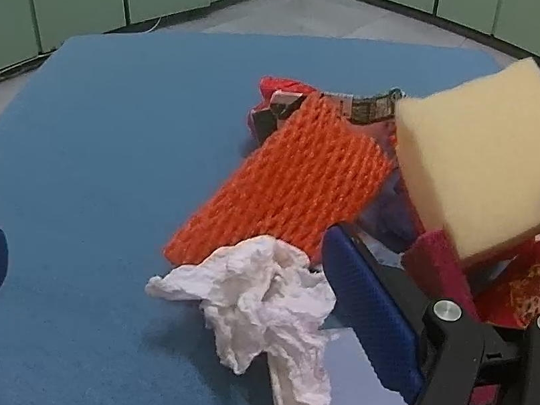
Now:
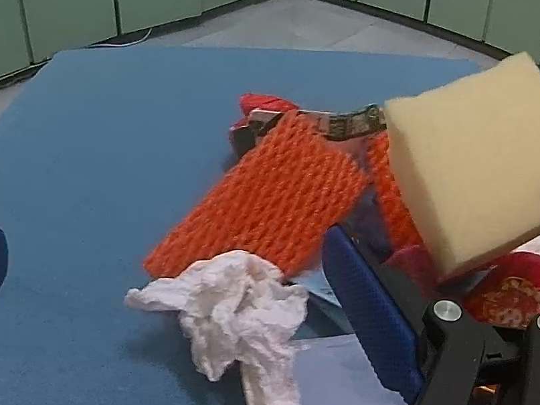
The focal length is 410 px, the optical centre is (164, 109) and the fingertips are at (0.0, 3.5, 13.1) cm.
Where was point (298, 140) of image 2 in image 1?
[323, 122]
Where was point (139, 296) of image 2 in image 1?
[161, 285]
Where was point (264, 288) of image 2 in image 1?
[292, 275]
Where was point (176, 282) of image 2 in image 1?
[199, 269]
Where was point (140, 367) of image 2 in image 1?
[159, 359]
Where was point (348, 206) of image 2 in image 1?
[373, 191]
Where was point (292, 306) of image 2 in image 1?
[321, 293]
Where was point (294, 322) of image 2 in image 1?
[324, 310]
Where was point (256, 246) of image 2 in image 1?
[281, 231]
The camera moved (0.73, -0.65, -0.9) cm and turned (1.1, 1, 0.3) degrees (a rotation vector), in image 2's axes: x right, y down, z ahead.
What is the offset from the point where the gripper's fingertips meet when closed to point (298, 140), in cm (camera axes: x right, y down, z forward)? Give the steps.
Same point in image 1: (323, 122)
Lens distortion: too large to triangulate
Estimated depth ~ 22.6 cm
Right of the camera ~ 7.7 cm
Down from the camera ~ 1.8 cm
Offset = (right, down, depth) - fingertips = (7.7, 1.8, 22.6) - (0.0, 3.5, 13.1) = (7.7, -1.7, 9.5) cm
Between the fingers? no
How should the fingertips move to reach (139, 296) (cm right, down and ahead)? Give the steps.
Same point in image 1: (161, 285)
Lens distortion: too large to triangulate
Estimated depth ~ 17.1 cm
Right of the camera ~ -1.1 cm
Down from the camera ~ 8.4 cm
Offset = (right, down, depth) - fingertips = (-1.1, 8.4, 17.1) - (0.0, 3.5, 13.1) = (-1.1, 4.9, 4.0) cm
Between the fingers? no
